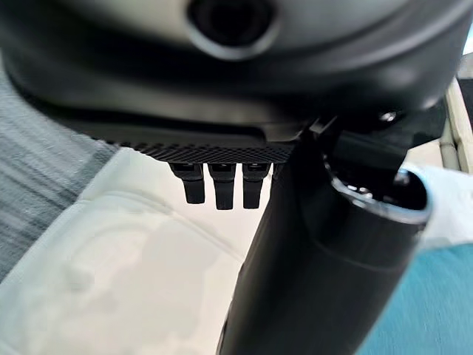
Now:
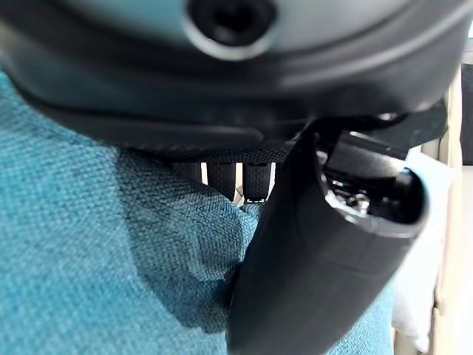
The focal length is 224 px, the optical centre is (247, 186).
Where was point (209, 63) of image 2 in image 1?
on the gripper
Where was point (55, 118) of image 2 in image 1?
on the gripper
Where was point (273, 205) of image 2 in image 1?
on the gripper
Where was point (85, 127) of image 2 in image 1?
on the gripper
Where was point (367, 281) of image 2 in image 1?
on the gripper
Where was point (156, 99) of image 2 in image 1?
on the gripper
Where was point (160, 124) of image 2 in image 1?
on the gripper
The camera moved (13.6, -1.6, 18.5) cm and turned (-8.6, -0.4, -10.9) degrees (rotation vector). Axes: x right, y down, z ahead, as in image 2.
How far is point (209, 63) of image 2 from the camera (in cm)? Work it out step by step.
Match in image 1: it moves with the camera, so can't triangulate
Depth: about 4.9 cm
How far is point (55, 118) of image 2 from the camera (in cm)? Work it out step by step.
Match in image 1: it moves with the camera, so can't triangulate
Depth: about 6.1 cm
